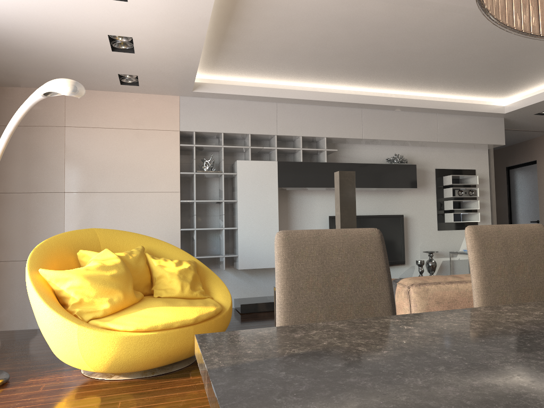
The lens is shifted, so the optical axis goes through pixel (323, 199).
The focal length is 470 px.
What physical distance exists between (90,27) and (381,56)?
2.66 metres

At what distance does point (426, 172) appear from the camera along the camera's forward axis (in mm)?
6798

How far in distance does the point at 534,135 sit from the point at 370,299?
792 cm

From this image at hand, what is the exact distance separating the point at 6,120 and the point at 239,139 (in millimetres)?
2468

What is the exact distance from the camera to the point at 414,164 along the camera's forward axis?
20.7 feet

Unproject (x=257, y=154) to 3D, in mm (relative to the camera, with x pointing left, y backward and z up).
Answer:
(835, -5962, 574)

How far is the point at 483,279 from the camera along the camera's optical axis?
5.32 ft

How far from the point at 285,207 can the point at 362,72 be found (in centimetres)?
196

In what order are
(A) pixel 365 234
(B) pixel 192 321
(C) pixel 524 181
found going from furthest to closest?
1. (C) pixel 524 181
2. (B) pixel 192 321
3. (A) pixel 365 234

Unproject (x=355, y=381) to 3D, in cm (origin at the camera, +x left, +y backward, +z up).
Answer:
(-4, -64, -25)

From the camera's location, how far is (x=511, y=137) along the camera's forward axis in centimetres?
850

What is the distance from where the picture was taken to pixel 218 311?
3.50 m

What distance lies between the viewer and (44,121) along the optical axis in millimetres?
4891

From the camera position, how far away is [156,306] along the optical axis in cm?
329

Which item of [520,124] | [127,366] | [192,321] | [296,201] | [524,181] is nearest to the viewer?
[127,366]

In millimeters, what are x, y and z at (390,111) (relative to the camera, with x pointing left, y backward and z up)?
(-891, -6226, 1173)

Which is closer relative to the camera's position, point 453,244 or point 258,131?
point 258,131

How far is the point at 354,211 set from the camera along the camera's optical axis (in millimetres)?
2527

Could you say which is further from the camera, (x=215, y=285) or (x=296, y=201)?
(x=296, y=201)

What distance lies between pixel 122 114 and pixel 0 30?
65.5 inches

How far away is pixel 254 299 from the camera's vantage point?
18.5 feet

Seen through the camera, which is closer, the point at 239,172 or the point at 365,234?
the point at 365,234

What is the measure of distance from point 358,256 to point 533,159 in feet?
26.7
